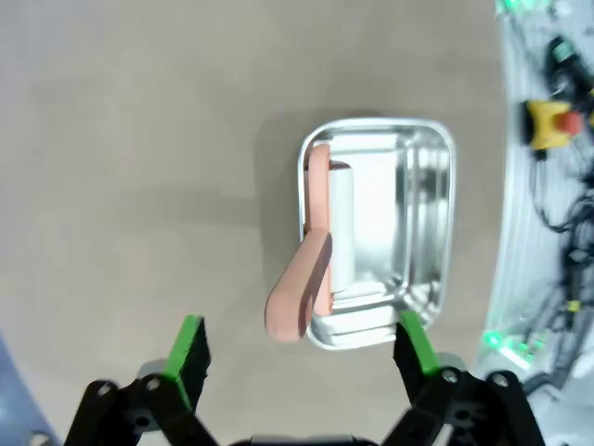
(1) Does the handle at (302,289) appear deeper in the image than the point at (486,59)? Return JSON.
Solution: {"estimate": false}
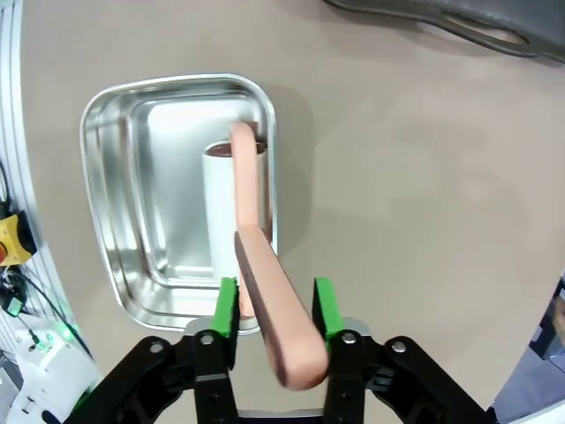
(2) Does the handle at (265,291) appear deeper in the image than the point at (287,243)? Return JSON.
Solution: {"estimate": false}
